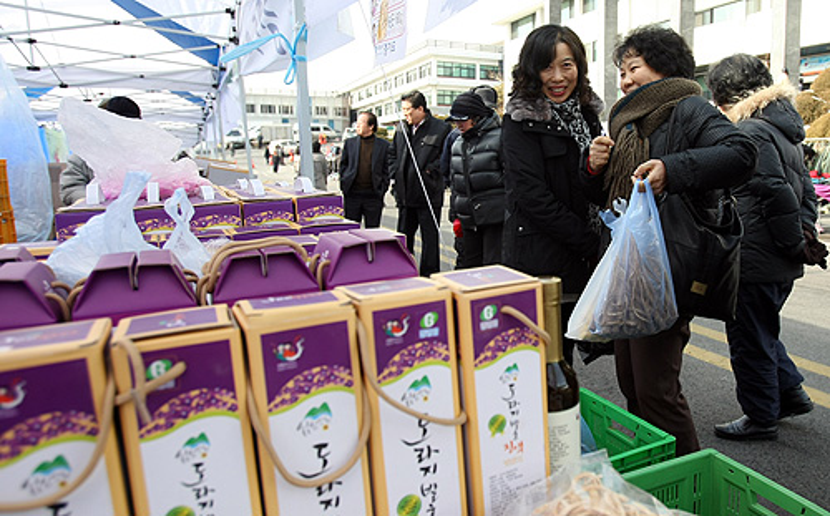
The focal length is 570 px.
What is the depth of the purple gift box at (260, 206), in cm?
242.0
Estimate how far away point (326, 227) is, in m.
2.211
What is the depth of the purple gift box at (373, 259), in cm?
113.2
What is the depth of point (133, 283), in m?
0.963
